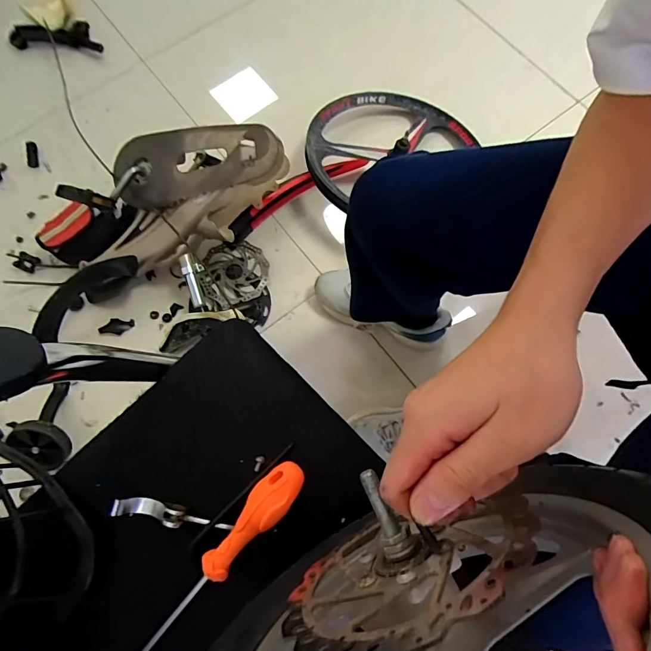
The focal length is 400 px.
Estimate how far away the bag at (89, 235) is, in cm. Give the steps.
Opposite edges: (57, 259), (125, 205)
True size ≈ 19.1 cm
Size in pixels = √((125 - 57)² + (259 - 205)²) = 87 px
Depth = focal length · true size / size in pixels = 400 · 19.1 / 87 = 87.8 cm
